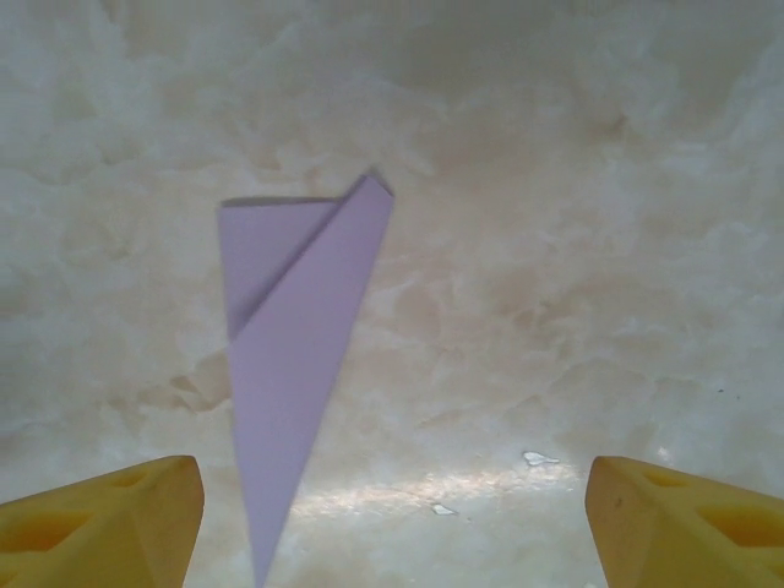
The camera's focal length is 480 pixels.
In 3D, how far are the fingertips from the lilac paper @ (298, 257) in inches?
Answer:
5.9 inches
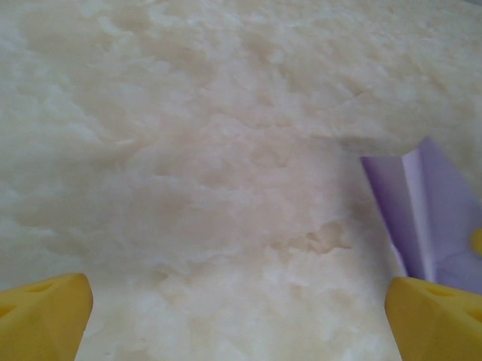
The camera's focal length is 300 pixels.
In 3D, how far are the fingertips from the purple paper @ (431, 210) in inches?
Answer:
9.0 inches
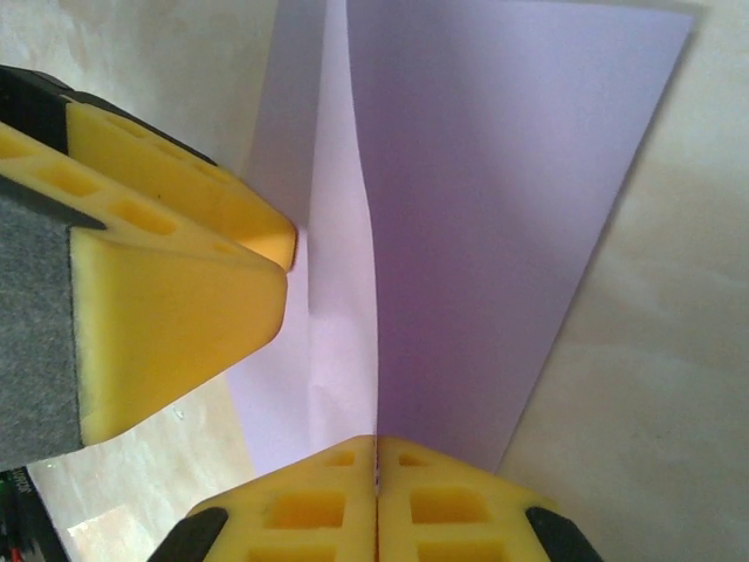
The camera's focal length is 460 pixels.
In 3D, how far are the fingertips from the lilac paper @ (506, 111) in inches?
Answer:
2.8 inches
